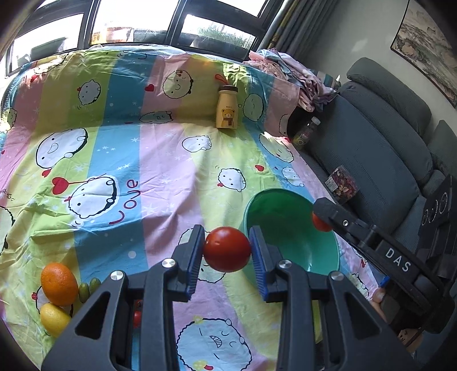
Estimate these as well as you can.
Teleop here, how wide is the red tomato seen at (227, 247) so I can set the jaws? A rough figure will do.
around 3 cm

